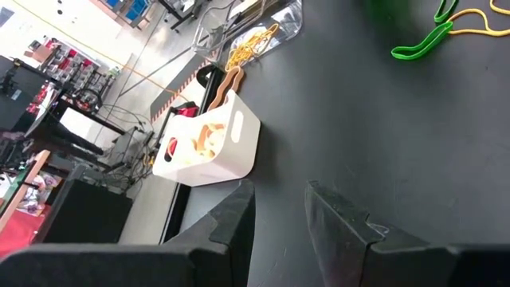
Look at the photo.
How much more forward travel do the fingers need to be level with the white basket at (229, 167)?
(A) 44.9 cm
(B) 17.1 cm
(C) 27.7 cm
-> C
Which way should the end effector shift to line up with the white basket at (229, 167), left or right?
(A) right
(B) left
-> B
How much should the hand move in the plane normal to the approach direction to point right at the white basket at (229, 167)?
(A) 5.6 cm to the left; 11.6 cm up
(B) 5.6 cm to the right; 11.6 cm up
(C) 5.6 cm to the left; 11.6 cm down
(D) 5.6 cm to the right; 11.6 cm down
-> C
